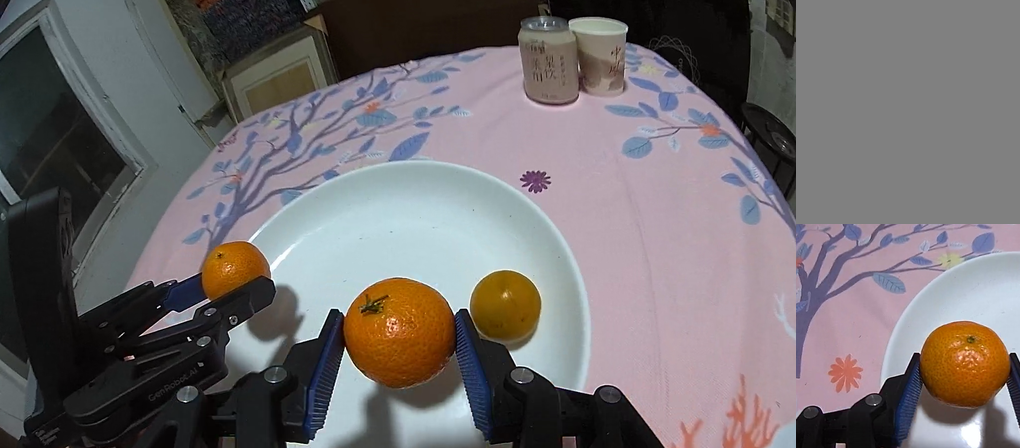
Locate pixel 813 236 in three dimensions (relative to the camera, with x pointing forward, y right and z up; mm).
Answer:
(315, -169, 154)

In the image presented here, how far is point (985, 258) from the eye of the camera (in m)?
0.18

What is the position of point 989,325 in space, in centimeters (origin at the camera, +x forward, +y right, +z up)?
(17.9, 7.0, 0.8)

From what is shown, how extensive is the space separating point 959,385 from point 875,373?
0.322 feet

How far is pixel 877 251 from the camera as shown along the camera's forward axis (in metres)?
0.27

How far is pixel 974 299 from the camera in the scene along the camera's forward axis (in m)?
0.19

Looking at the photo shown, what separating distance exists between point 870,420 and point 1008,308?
0.534 feet

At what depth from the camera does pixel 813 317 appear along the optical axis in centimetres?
22.3

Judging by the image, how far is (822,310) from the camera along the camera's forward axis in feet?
0.74

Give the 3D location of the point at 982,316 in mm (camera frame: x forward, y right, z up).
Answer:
(183, 65, 17)

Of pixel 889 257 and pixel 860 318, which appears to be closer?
pixel 860 318

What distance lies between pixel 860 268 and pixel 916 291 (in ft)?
0.27

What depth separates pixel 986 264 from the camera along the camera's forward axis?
18.5 centimetres

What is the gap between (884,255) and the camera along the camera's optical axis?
0.26 m

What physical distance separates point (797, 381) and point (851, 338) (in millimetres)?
70

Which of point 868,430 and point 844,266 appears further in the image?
point 844,266

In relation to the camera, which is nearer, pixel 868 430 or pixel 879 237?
pixel 868 430

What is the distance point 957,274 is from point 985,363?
0.359ft

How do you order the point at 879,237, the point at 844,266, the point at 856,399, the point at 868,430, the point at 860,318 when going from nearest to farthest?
the point at 868,430
the point at 856,399
the point at 860,318
the point at 844,266
the point at 879,237

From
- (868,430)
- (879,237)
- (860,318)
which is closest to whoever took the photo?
(868,430)

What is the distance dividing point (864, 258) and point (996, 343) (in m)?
0.22

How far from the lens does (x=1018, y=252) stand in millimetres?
183

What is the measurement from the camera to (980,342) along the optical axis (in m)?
0.10
